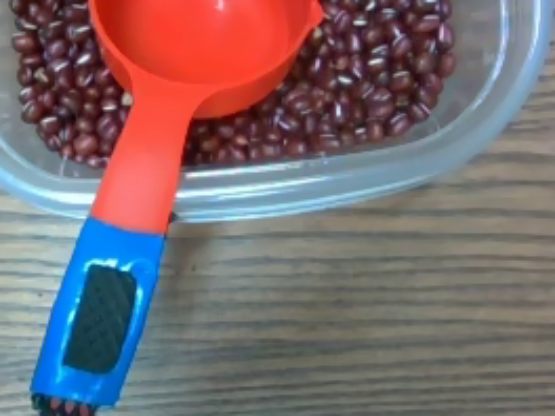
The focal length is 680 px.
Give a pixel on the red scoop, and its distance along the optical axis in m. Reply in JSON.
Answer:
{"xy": [183, 40], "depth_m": 0.216}

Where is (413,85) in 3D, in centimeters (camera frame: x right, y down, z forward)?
(3.9, -3.6, 21.7)

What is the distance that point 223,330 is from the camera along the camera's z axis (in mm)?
253

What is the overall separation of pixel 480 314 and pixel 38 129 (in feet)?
0.545

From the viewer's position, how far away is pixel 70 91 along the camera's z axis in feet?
0.694

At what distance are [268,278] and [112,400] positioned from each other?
4.05 inches

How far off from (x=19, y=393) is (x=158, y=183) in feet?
0.428

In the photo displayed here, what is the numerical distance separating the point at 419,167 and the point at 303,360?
0.100 meters

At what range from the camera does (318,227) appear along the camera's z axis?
0.254 metres

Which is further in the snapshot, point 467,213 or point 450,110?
point 467,213

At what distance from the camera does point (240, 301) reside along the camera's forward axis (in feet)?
0.831

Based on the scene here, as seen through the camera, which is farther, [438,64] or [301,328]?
[301,328]

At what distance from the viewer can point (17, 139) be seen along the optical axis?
196 millimetres

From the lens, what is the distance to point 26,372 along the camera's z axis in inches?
9.82

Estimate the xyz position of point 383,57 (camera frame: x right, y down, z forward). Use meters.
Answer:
(0.031, -0.045, 0.221)

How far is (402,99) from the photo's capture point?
218 mm

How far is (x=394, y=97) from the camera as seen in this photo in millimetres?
218

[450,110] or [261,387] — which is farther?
[261,387]
